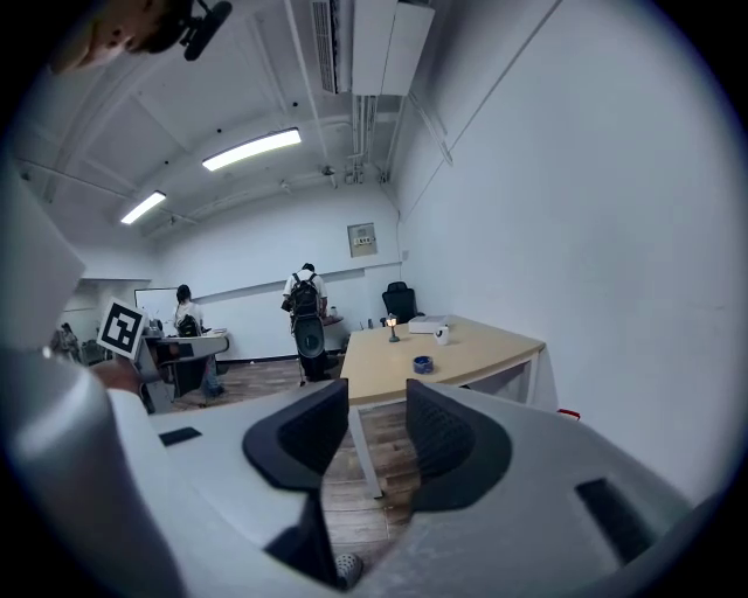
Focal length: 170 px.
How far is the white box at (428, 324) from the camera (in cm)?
124.5
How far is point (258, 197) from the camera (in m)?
2.733
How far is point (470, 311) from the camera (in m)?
1.355
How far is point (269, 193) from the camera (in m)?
2.690
